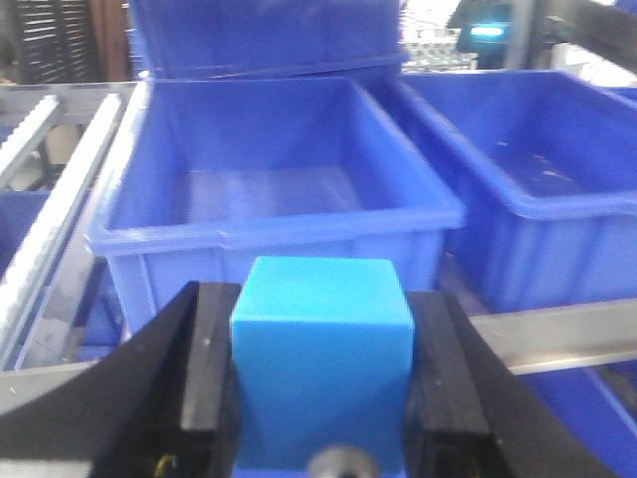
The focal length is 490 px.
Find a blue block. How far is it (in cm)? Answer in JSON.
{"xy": [321, 383], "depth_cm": 9.7}
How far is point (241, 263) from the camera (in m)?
0.491
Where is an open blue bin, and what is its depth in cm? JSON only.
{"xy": [278, 199], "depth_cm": 82.9}
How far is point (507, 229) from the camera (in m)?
0.546
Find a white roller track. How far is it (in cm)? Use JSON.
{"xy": [50, 199], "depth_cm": 79.9}
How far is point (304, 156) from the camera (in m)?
0.912
